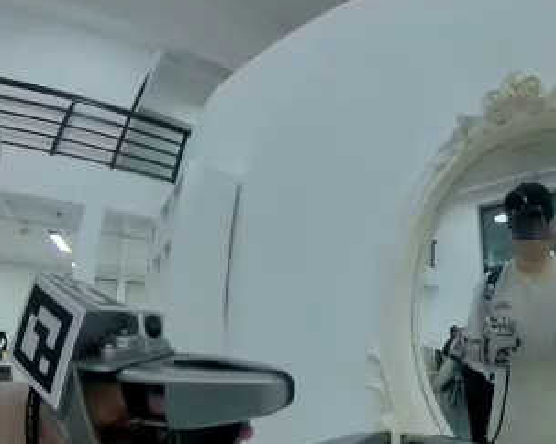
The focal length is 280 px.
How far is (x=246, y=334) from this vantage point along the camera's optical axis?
3.322 feet

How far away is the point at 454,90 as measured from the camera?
46.6 centimetres

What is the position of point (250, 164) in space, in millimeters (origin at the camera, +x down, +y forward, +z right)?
(-267, 1394, -131)

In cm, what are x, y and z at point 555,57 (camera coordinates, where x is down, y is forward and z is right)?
(-31.3, 29.3, 39.9)

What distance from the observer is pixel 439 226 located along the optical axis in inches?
17.00

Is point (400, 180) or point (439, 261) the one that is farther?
point (400, 180)

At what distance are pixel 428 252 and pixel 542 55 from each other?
41.0cm

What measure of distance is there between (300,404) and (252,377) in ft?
2.087

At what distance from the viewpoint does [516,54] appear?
1.190 ft

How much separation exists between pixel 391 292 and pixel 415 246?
0.303 feet

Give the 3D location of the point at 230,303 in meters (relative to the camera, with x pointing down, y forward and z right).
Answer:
(0.336, 1.208, -0.214)

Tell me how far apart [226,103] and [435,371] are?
252.6cm

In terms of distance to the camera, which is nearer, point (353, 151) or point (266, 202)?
point (353, 151)

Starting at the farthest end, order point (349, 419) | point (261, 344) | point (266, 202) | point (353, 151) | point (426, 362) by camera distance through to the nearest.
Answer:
point (266, 202)
point (261, 344)
point (353, 151)
point (349, 419)
point (426, 362)

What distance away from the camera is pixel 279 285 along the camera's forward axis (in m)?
0.869

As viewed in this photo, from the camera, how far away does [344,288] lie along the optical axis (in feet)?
1.994

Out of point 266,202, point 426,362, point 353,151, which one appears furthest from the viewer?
point 266,202

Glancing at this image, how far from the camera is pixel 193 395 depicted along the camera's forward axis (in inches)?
5.81

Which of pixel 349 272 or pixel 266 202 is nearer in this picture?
pixel 349 272

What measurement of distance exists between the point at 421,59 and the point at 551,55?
317 mm

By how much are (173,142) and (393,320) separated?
4.223 m

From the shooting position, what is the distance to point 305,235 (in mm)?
803

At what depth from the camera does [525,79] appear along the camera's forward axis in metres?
0.304
